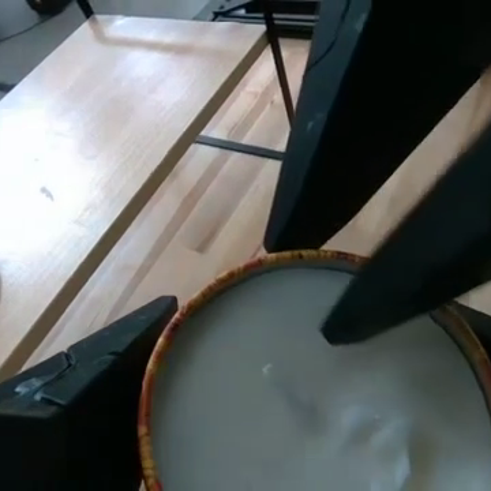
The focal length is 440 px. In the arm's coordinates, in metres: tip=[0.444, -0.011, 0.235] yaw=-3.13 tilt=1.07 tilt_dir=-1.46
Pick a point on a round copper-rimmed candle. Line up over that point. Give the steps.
Round copper-rimmed candle: pixel (318, 389)
Going straight down, the gripper lands at: (305, 326)
Gap right in the image ≈ 0.004 m
Gap up in the image ≈ -0.026 m
Image right, in the arm's axes = (cos(yaw), sin(yaw)) = (cos(-3.13), sin(-3.13)) = (-1.000, -0.012)
Image up, in the arm's axes = (-sin(yaw), cos(yaw)) = (0.012, -1.000)
Move = gap right * image right + gap up * image up = 0.004 * (-1.000, -0.012) + (-0.026) * (0.012, -1.000) = (-0.004, 0.026) m
Target = tip + move = (0.444, -0.011) + (-0.004, 0.026) = (0.440, 0.015) m
Distance to move = sqrt((-0.004)^2 + 0.026^2) = 0.026 m
Lined up before moving (within 0.02 m)? 0.026 >= 0.02, so no
